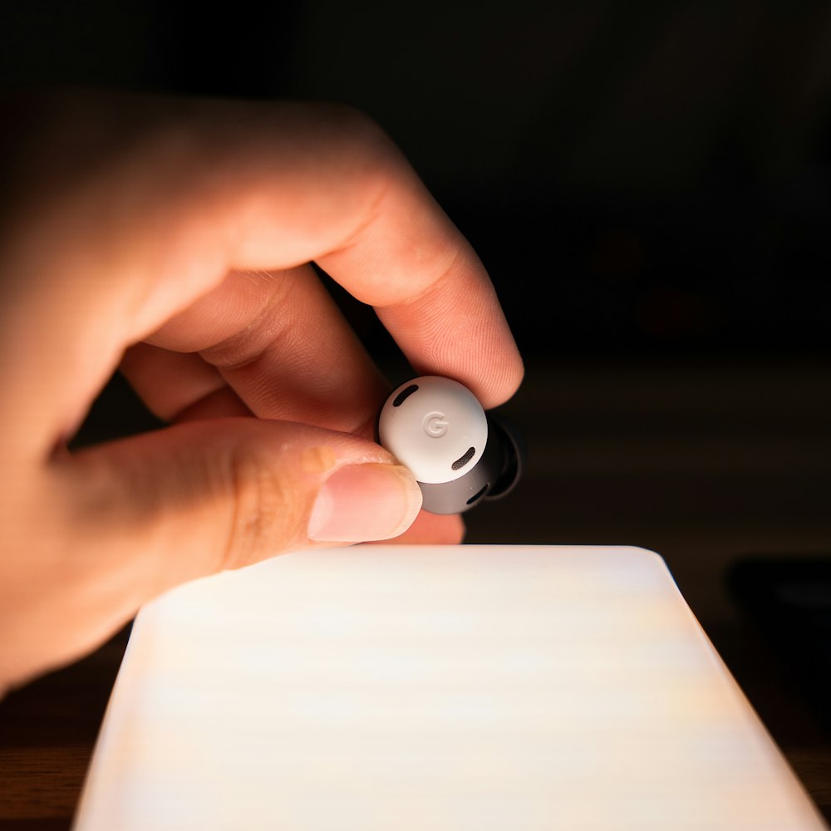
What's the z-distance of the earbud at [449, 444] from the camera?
The depth is 194mm.

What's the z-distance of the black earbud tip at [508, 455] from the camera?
The depth is 211mm.

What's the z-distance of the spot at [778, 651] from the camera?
The depth is 196mm.

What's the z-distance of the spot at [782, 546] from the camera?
The depth is 239mm.

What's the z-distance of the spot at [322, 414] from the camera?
The depth is 224mm.

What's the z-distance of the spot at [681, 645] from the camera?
The depth is 170mm.

